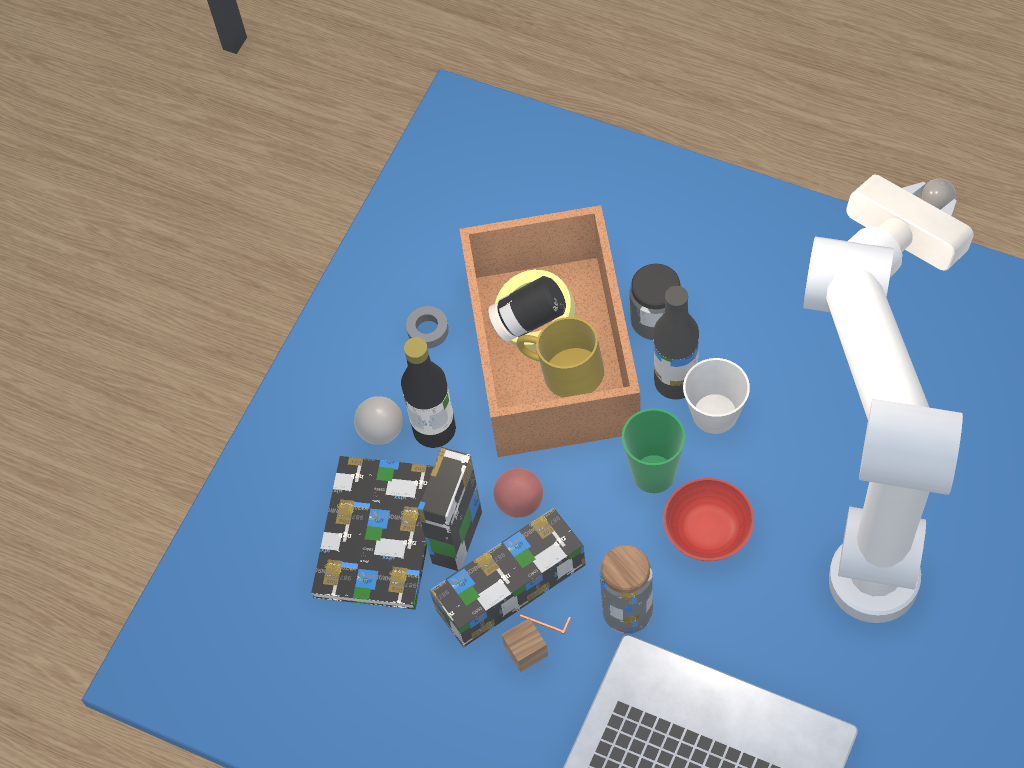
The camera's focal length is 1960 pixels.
- Estimate the real-world distance between pixel 703,438 and the jar near 626,589.
- 1.1 ft
- How far does the camera sit from the cup near 653,448?
- 8.7 ft
- Is pixel 744,398 further back in the scene than pixel 484,21?
- no
- What's the z-distance of the jar near 626,589 from the camera?
- 7.9 ft
- Can you measure pixel 876,197 to the cup near 653,448?
- 1.5 ft
